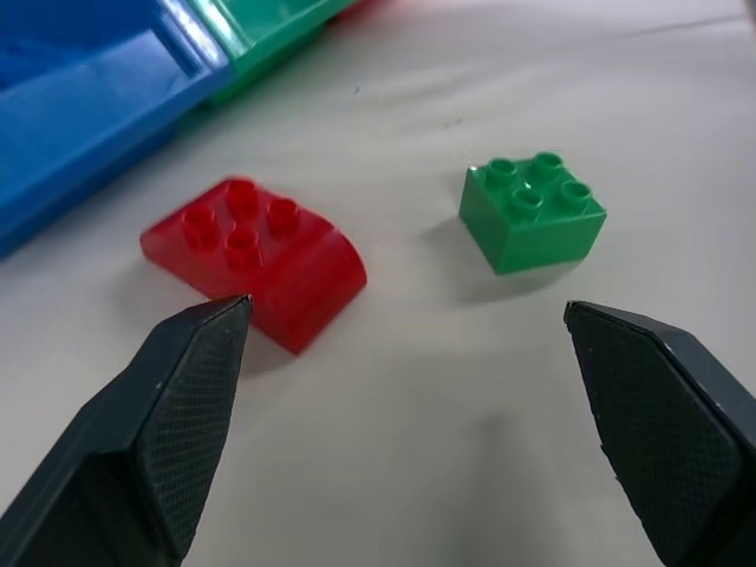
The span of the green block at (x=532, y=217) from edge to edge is 4.0cm.
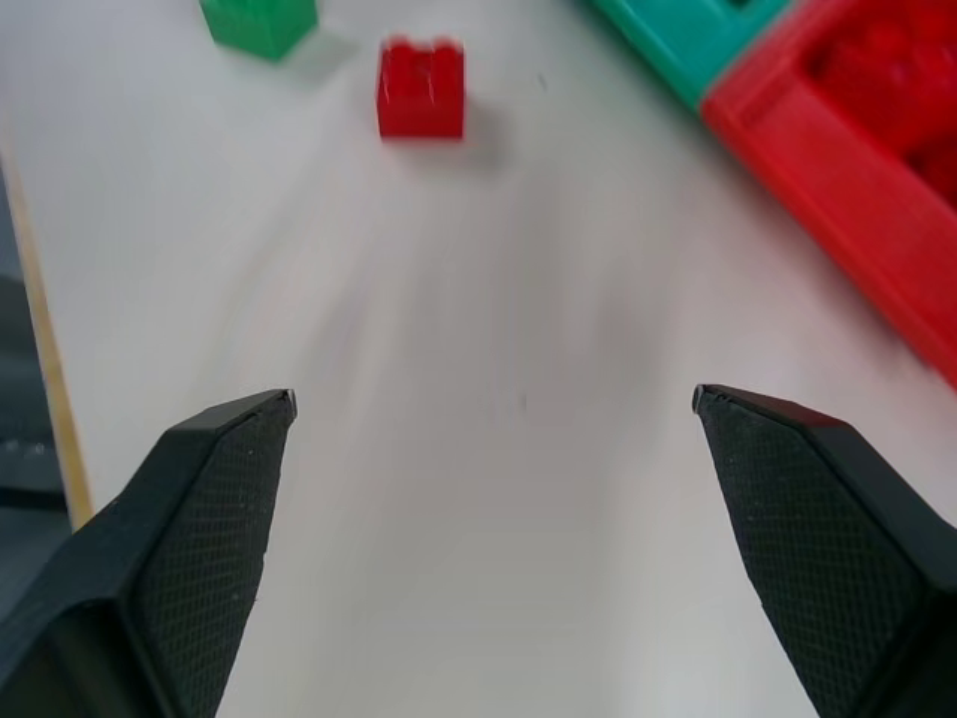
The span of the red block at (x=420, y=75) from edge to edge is 3.1cm.
